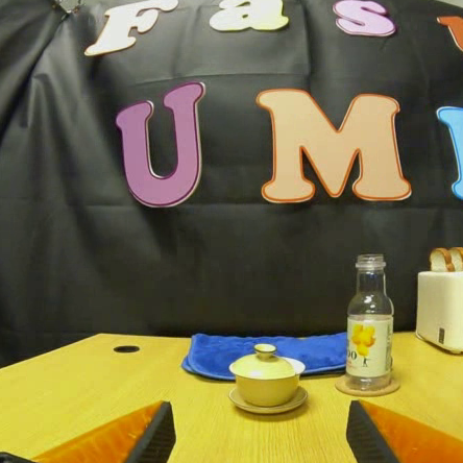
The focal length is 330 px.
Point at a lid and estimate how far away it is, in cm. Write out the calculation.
Position in the image: (258, 366)
Opposite edges: (235, 361), (287, 361)
Size in the image = 287 - 235 = 52 px
Real size ~ 5.8 cm
Depth = focal length * real size / size in the image = 330 * 5.8 / 52 = 36.8 cm
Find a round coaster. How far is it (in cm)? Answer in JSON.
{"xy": [341, 382], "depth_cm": 43.1}
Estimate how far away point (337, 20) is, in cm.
70.6
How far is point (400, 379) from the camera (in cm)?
42.5
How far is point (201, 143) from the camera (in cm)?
72.6
